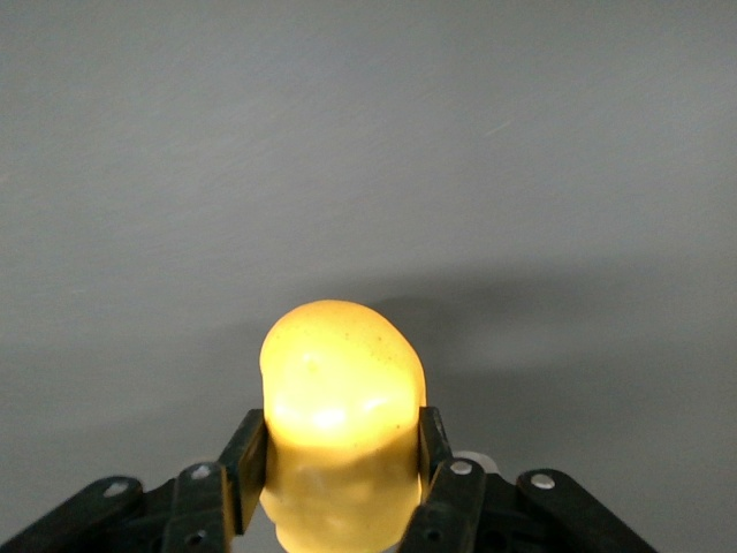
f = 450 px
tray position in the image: can't see any tray
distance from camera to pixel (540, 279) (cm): 22.3
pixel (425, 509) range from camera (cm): 9.2
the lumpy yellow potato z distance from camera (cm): 13.3
